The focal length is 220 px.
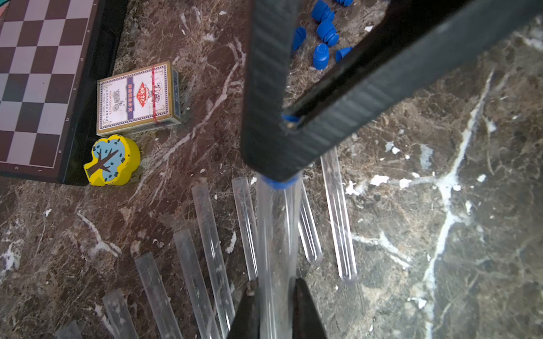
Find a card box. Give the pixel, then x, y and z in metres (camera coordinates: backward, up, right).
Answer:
(138,99), at (-0.226, 0.068, -0.138)

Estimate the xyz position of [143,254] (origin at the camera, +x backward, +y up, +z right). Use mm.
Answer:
(-222, -80, -129)

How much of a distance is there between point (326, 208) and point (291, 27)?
169 millimetres

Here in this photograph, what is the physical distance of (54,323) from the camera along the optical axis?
22.8cm

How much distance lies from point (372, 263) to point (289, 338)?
11.6 cm

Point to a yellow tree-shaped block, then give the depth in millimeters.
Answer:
[111,160], 226 millimeters

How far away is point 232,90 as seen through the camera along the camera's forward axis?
0.229 m

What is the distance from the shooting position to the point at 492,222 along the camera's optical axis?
17.1cm

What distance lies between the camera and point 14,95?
0.245m

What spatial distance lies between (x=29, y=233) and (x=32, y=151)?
9.2 cm

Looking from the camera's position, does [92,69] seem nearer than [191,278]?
No

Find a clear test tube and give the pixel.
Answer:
(273, 233)

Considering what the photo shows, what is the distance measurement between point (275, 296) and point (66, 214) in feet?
0.904

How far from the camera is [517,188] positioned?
0.563ft

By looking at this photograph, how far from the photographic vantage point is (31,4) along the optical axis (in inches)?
10.30

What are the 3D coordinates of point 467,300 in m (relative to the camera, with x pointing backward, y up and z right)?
(-0.168, -0.093, 0.149)

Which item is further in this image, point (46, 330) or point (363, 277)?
point (46, 330)

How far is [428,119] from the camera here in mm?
190

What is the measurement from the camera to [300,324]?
0.229 feet

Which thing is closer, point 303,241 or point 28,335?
point 303,241
